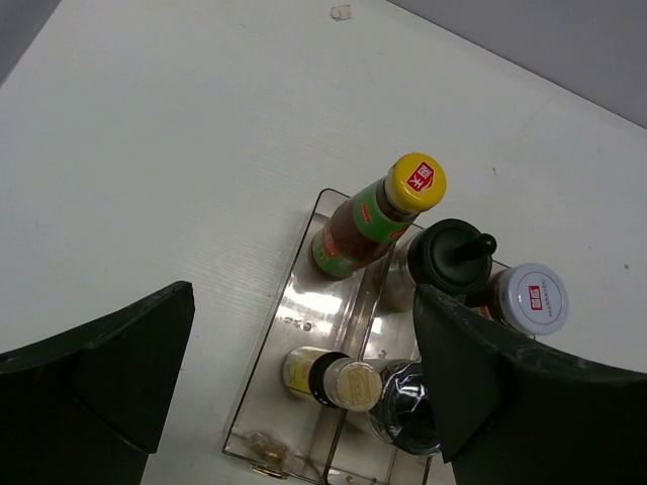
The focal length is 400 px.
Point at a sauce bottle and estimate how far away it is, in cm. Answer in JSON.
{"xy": [369, 217], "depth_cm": 26.0}
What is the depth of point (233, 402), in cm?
34.7
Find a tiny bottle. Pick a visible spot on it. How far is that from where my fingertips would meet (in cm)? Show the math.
Where the fingertips would meet: at (301, 291), depth ≈ 14.9 cm
Tiny bottle: at (329, 377), depth ≈ 23.5 cm
Ahead = object depth - fingertip depth = 23.5 - 14.9 = 8.6 cm
Right of the fingertips ≈ 1.3 cm
Down from the fingertips ≈ 6.1 cm
Distance = √(ahead² + right² + down²) = √(8.6² + 1.3² + 6.1²) = 10.6 cm
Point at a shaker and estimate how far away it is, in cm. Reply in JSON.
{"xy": [451, 256], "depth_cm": 30.6}
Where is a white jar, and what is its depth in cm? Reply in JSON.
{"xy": [534, 299], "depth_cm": 33.0}
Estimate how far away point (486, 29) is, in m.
0.497
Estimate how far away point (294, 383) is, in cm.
30.5
